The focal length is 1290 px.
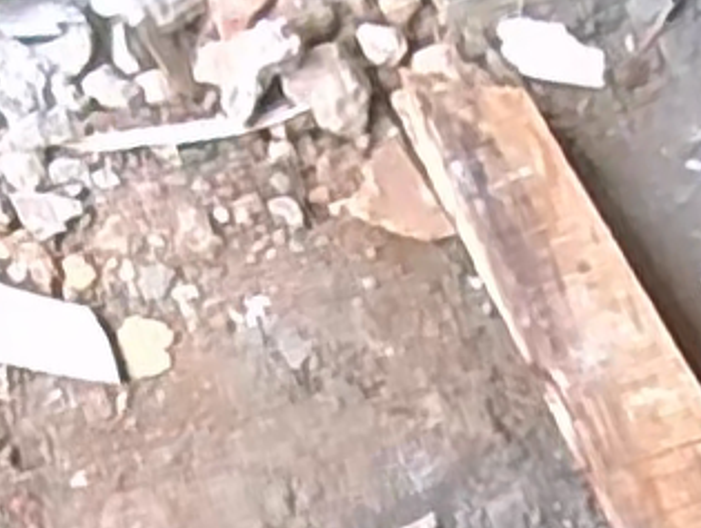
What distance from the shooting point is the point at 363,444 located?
1.973 ft

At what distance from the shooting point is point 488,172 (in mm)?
649

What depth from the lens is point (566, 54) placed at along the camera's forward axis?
76.0 cm

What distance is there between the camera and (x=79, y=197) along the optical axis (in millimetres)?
655

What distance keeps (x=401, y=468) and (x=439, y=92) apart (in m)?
0.201

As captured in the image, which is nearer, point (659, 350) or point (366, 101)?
point (659, 350)

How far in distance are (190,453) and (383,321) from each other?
12.5 cm

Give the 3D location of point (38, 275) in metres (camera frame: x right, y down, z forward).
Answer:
(-0.155, 0.005, 0.631)

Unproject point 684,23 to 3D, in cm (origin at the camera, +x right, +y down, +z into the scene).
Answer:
(19.4, -13.9, 78.2)

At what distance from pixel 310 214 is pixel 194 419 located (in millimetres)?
138

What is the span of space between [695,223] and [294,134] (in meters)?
0.221

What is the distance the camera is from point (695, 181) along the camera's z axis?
28.75 inches

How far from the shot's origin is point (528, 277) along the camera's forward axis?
2.009ft

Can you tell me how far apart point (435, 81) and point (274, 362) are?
0.575 ft

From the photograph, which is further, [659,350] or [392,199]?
[392,199]

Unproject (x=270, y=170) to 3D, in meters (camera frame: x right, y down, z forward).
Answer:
(-0.043, -0.049, 0.688)

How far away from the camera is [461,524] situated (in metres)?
0.587

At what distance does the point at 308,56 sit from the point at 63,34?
0.134 metres

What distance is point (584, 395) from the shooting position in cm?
57.9

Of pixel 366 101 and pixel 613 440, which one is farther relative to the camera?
pixel 366 101

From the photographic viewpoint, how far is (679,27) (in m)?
0.781
